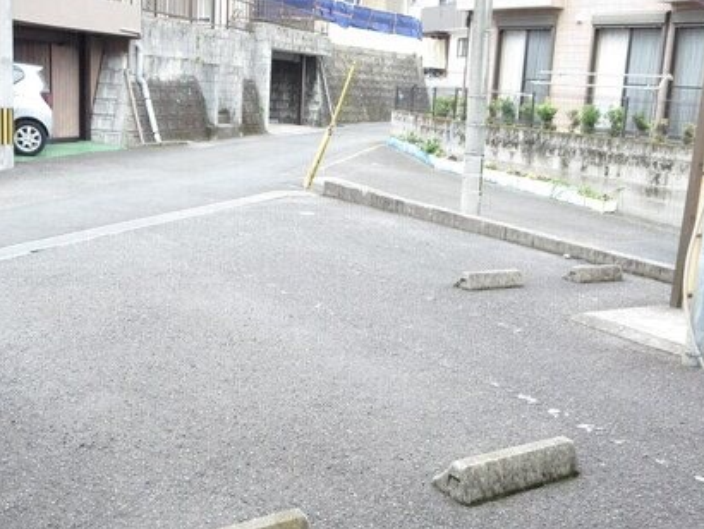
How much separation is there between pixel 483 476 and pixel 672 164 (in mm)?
12139

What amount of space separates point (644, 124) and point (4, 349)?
13.2 m

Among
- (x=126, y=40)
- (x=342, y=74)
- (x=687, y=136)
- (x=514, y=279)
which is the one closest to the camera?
(x=514, y=279)

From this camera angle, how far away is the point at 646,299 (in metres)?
8.28

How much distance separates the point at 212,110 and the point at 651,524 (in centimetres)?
2136

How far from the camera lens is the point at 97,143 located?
2014 centimetres

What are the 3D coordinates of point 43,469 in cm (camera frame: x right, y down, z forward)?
(-148, 99, 399)

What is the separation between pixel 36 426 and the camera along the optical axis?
4.47m

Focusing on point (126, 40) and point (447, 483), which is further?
point (126, 40)

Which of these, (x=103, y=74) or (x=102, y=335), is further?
(x=103, y=74)

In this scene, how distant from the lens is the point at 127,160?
1746 centimetres

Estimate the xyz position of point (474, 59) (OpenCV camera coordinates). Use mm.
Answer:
(1773, -2955, 11898)

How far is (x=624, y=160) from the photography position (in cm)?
1543

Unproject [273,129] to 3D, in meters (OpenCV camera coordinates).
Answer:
(-2.62, -4.54, 27.91)

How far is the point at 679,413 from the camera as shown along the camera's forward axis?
532 centimetres

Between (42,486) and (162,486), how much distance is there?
540mm

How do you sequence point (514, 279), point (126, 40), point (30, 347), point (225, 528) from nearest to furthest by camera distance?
1. point (225, 528)
2. point (30, 347)
3. point (514, 279)
4. point (126, 40)

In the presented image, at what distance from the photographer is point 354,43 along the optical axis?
33181 millimetres

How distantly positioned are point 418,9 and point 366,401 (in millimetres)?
42601

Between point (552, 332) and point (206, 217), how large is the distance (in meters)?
5.39

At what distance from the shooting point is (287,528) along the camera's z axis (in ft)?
10.8

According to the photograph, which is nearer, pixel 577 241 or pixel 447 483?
pixel 447 483

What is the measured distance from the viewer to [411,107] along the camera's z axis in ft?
75.6
